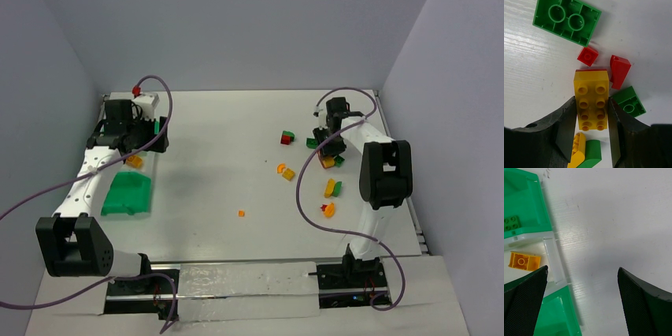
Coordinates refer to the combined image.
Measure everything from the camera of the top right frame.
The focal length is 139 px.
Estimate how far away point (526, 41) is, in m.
0.14
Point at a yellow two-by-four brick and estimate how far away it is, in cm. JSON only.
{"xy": [591, 101], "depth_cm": 13.5}
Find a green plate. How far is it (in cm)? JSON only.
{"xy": [567, 20], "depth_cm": 11.5}
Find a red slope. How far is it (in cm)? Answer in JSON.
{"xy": [619, 71], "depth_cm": 14.4}
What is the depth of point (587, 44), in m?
0.12
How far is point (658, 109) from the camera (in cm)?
19.5
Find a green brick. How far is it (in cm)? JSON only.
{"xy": [630, 102], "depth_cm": 15.9}
